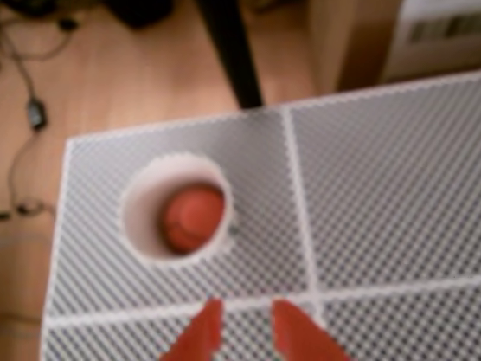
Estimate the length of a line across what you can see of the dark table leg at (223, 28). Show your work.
Real span ≈ 3.1 cm
Opposite edges: (208, 33), (243, 24)
Span in the image = √((243 − 208)² + (33 − 24)²) = 36 px
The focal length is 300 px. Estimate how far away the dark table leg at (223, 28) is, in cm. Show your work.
Depth = focal length × real span ÷ span in the image = 300 × 3.1 ÷ 36 = 25.8 cm
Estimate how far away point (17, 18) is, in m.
1.112
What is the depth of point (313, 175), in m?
0.330
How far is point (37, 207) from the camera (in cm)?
86.4
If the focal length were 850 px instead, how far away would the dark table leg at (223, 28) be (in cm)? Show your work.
Depth = focal length × real span ÷ span in the image = 850 × 3.1 ÷ 36 = 73.2 cm
